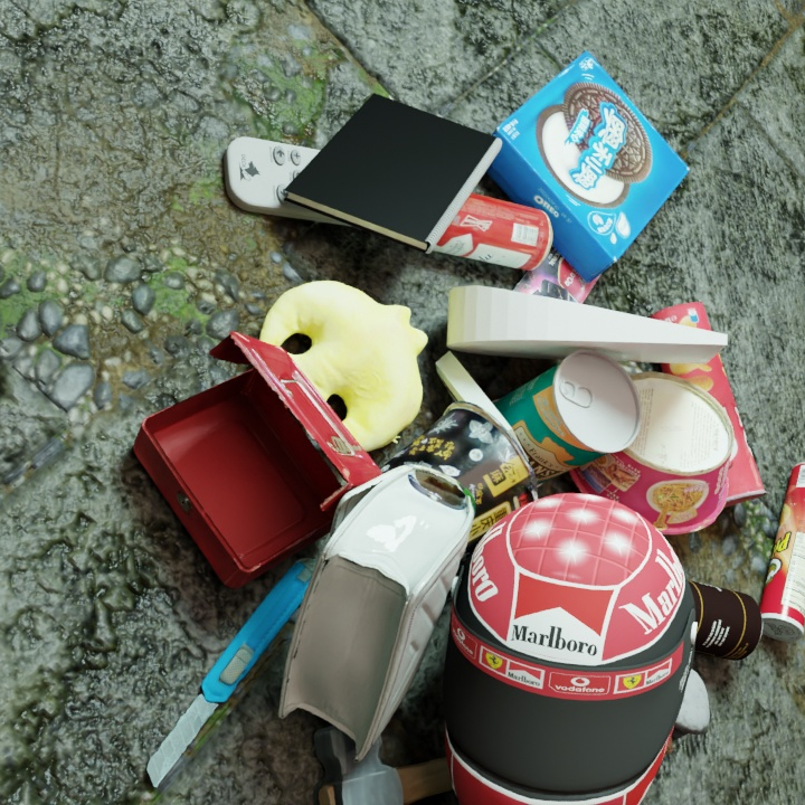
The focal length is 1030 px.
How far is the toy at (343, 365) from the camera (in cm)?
94.6
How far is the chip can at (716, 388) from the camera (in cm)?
116.8
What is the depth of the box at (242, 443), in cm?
83.8
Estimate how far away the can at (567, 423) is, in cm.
99.5
